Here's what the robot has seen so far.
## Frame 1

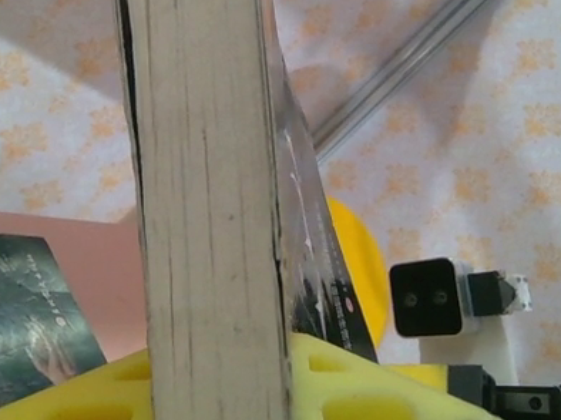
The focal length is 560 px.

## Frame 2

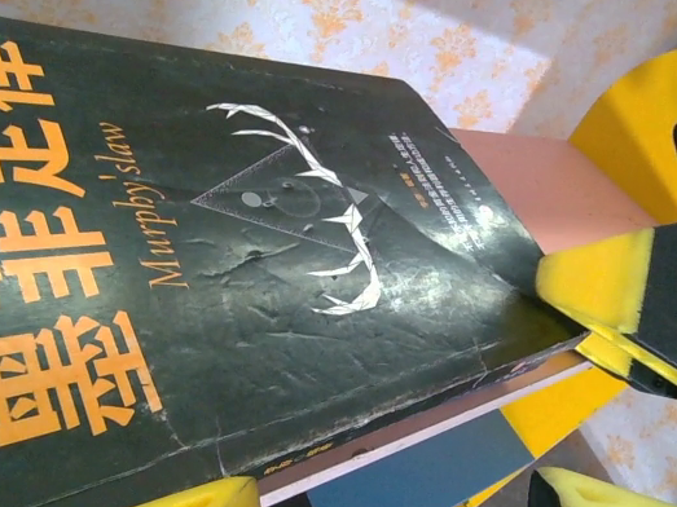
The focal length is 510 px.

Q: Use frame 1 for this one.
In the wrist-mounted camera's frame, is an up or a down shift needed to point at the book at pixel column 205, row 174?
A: Up.
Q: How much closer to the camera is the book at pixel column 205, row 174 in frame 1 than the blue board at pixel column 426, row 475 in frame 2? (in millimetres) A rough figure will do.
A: 420 mm.
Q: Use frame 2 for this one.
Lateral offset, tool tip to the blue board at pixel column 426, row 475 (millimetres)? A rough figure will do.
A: Right: 25 mm.
